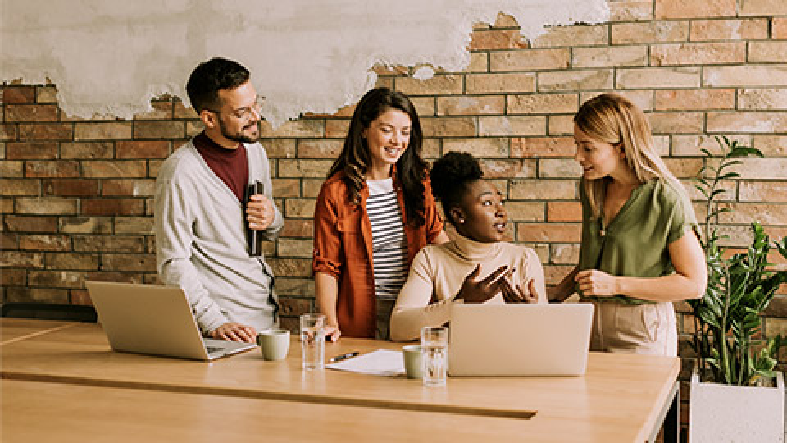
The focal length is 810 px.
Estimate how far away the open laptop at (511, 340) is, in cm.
187.3
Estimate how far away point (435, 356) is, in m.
1.845
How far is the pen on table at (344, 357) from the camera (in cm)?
214.0
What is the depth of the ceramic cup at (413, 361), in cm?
192.9
